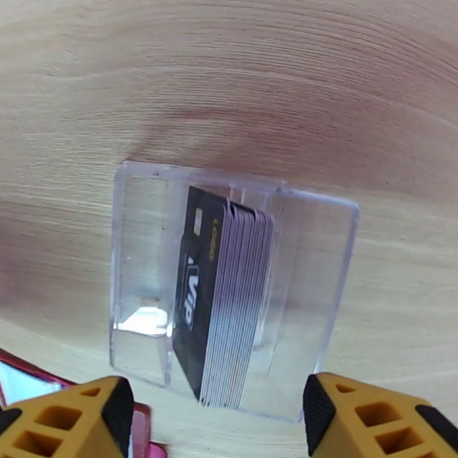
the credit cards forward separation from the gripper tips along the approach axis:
34 mm.
